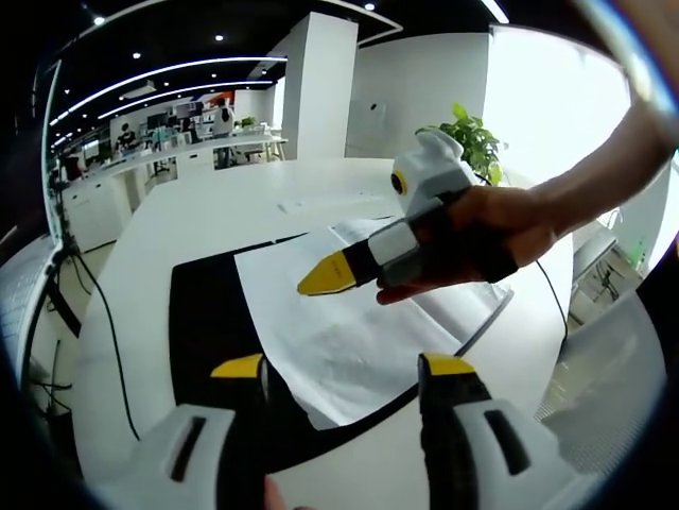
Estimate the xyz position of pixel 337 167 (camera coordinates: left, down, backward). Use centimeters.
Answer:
(2.0, -38.0, -92.2)

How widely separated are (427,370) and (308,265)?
0.839 ft

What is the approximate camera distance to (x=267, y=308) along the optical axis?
0.251m

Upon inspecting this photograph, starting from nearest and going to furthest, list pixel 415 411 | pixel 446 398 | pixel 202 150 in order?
1. pixel 446 398
2. pixel 415 411
3. pixel 202 150

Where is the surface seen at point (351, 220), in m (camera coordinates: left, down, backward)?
(-0.018, -0.068, -0.437)

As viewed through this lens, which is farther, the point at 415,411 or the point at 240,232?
the point at 240,232

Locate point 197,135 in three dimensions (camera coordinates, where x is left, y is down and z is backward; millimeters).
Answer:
(2906, -2395, -3330)

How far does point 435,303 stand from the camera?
0.269m

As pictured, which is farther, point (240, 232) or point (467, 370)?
point (240, 232)

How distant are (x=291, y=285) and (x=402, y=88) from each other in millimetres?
3296

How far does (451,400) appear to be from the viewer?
2.46 inches

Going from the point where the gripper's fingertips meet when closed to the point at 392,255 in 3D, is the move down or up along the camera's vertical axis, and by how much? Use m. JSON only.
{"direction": "up", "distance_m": 0.058}

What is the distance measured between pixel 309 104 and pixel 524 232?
2.896 metres

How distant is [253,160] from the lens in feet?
12.168

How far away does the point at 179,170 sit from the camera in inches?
64.60

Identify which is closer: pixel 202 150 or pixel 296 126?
pixel 202 150

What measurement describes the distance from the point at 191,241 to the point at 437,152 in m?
0.420

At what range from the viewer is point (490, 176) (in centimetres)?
77.1

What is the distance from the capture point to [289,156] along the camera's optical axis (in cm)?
279.4

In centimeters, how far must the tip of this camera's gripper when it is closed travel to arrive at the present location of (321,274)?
7.9

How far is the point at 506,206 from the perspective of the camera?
0.139m

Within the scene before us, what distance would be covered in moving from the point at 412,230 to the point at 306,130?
2850 mm

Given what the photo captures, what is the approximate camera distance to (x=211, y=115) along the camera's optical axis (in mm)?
3303

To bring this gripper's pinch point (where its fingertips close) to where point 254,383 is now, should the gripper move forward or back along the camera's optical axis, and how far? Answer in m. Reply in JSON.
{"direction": "back", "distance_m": 0.037}

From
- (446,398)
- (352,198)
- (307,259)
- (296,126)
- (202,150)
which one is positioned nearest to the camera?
(446,398)

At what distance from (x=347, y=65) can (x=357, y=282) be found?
10.537 ft

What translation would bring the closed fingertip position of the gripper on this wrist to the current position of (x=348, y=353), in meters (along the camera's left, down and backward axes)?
(-0.002, 0.040, -0.094)
